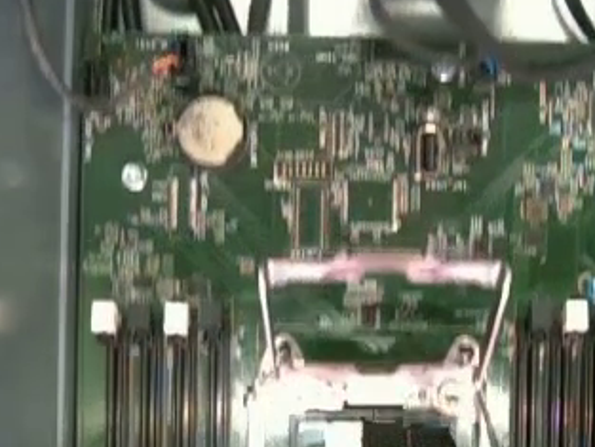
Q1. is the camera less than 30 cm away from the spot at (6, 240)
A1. yes

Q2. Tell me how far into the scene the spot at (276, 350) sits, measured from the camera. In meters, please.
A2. approx. 0.234 m

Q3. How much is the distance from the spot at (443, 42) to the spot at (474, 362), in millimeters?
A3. approx. 100 mm

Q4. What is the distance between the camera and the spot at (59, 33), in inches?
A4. approx. 8.8 in

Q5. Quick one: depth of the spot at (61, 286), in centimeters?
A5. approx. 23.4 cm

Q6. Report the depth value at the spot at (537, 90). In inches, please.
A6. approx. 9.1 in

